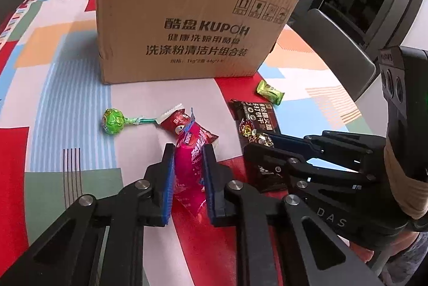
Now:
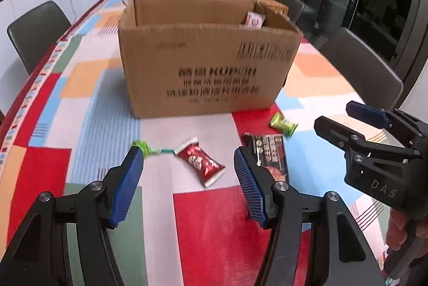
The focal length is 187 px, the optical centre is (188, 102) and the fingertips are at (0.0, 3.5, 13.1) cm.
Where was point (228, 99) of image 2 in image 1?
[214, 62]
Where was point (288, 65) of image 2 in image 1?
[280, 29]
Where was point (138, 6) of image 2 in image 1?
out of view
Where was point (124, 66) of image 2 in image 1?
[98, 13]
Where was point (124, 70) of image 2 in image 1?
[97, 20]
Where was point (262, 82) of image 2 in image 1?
[252, 45]
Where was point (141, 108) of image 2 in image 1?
[113, 69]
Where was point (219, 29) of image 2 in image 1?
out of view
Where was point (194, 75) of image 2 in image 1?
[182, 28]
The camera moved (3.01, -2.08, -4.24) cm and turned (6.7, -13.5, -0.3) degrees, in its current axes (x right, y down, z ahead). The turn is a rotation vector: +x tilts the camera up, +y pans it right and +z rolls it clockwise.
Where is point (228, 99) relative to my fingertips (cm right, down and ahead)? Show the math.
In image 1: (214, 62)
Lens distortion: small
Corrected for the turn = (214, 62) rotated by (-6.7, 13.5, 0.3) degrees = (261, 83)
Shift in x = 261 − 228 = 33 px
Pixels from centre = 261 − 188 = 73 px
Depth = (focal length × move right − pixels from centre × move ahead) ÷ shift = (187 × 3.01 − 73 × (-4.24)) ÷ 33 = (562.87 − (-309.52)) ÷ 33 = 872.39 ÷ 33 = 26.4 cm
Right of the camera = (x − centre x) × depth ÷ focal length = (228 − 188) × 26.4 ÷ 187 = 5.6 cm
Down from the camera = (y − centre y) × depth ÷ focal length = (99 − 102) × 26.4 ÷ 187 = -0.4 cm
Offset = (right, down, depth) − fingertips = (5.6, -0.4, 26.4) − (0.0, 3.5, 13.1) = (5.6, -3.9, 13.3) cm
Between the fingers? no
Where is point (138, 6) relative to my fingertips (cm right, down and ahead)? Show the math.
In image 1: out of view, so can't triangulate
Depth ≈ 27.8 cm
Right of the camera ≈ -8.4 cm
Down from the camera ≈ -16.1 cm
Offset = (right, down, depth) − fingertips = (-8.4, -16.1, 27.8) − (0.0, 3.5, 13.1) = (-8.4, -19.6, 14.7) cm
Between the fingers? no
